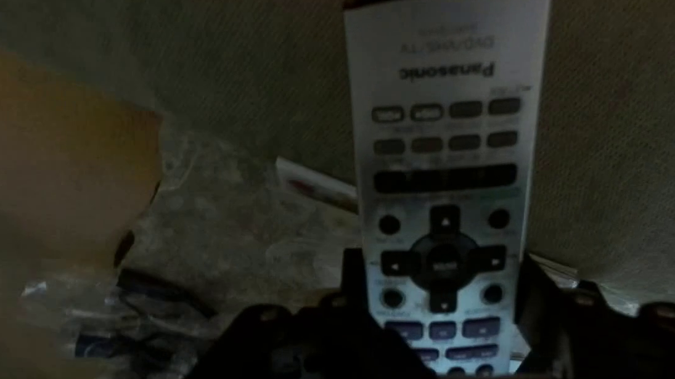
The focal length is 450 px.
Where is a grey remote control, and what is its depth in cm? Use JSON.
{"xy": [446, 48], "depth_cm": 11.9}
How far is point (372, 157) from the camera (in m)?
0.133
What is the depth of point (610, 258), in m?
0.314
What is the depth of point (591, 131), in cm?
26.1
